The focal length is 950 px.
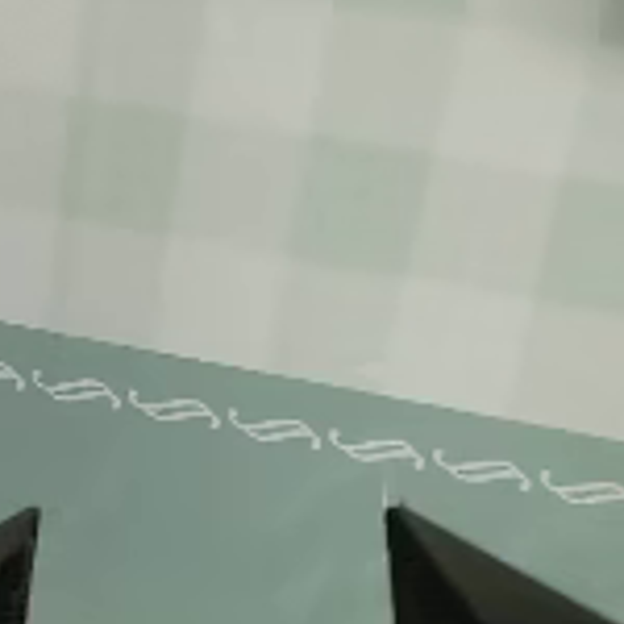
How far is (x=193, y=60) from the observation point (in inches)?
12.15

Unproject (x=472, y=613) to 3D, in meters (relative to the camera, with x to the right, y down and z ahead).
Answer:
(0.025, 0.048, 0.154)

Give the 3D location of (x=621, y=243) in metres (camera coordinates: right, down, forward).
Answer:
(0.096, -0.021, 0.313)

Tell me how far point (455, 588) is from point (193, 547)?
195 millimetres

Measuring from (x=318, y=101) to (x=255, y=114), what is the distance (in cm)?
2.0

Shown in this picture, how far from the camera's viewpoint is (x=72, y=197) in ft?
1.044

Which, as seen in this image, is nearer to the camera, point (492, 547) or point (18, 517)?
point (18, 517)

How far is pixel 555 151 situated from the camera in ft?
1.015

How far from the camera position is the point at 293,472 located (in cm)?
33.1

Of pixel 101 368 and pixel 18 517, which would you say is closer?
pixel 18 517

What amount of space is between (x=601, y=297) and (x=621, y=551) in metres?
0.087

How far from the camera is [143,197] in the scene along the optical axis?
317mm

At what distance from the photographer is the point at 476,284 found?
0.317 metres

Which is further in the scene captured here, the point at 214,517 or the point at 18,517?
the point at 214,517

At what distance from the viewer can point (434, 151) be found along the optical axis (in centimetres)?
31.1

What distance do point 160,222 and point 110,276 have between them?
0.026 m

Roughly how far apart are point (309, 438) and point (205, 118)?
114mm

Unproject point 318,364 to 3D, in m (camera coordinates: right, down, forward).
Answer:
(0.002, 0.018, 0.325)

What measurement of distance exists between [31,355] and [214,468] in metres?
0.076

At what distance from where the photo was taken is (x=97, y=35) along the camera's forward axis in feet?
1.012

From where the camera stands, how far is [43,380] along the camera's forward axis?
0.331 meters
